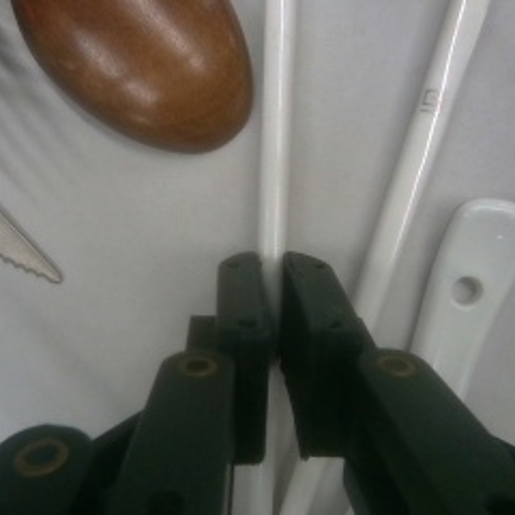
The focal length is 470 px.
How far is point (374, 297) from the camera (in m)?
0.108
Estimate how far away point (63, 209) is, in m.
0.114
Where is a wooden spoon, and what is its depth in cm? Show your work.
Location: (144, 59)
Opposite edges: (50, 76), (249, 76)
Size in the image = 249 − 50 = 199 px
True size ≈ 4.4 cm
Distance from the camera = focal length × true size / size in the image = 470 × 4.4 / 199 = 10.4 cm
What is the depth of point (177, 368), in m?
0.066
